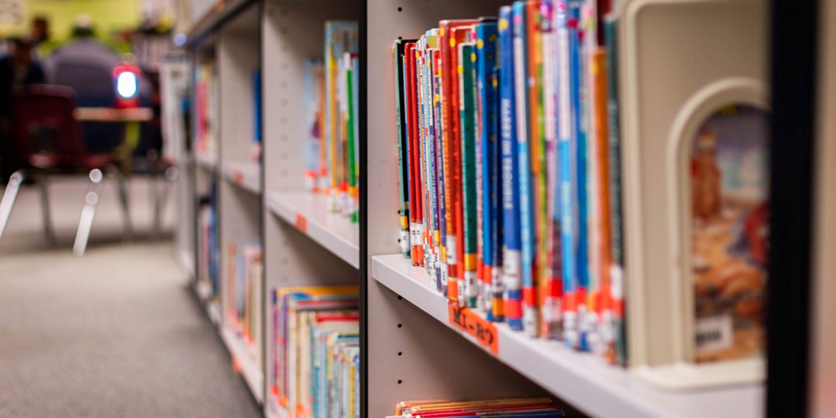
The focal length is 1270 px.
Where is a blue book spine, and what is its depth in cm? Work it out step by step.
Pixel: (486, 152)
Opposite edges: (486, 21), (492, 320)
Apparent span = √((492 - 486)² + (320 - 21)²) = 299 px
Actual span ≈ 26.8 cm
Distance from the camera = focal length · actual span / apparent span = 1270 · 26.8 / 299 = 113.8 cm
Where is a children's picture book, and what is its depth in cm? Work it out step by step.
Pixel: (731, 231)
Opposite edges: (728, 357), (733, 104)
Apparent span = √((733 - 728)² + (357 - 104)²) = 253 px
Actual span ≈ 18.6 cm
Distance from the camera = focal length · actual span / apparent span = 1270 · 18.6 / 253 = 93.4 cm
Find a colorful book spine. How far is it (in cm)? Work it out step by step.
Pixel: (614, 199)
Opposite edges: (609, 18), (617, 362)
Apparent span = √((617 - 609)² + (362 - 18)²) = 344 px
Actual span ≈ 26.0 cm
Distance from the camera = focal length · actual span / apparent span = 1270 · 26.0 / 344 = 96.0 cm
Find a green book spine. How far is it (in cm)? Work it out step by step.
Pixel: (467, 171)
Opposite edges: (467, 42), (469, 306)
Apparent span = √((469 - 467)² + (306 - 42)²) = 264 px
Actual span ≈ 24.5 cm
Distance from the camera = focal length · actual span / apparent span = 1270 · 24.5 / 264 = 117.9 cm
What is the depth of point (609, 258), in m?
0.97
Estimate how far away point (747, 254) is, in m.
0.93
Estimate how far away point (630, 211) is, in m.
0.94
